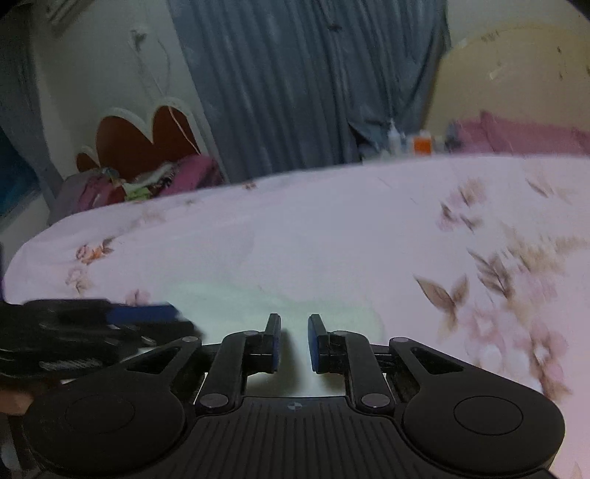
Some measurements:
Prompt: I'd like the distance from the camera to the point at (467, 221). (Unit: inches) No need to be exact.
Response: 10 in

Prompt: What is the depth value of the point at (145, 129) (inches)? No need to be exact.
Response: 58 in

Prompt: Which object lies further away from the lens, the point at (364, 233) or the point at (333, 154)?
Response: the point at (333, 154)

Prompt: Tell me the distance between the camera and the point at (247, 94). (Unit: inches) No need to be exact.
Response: 49 in

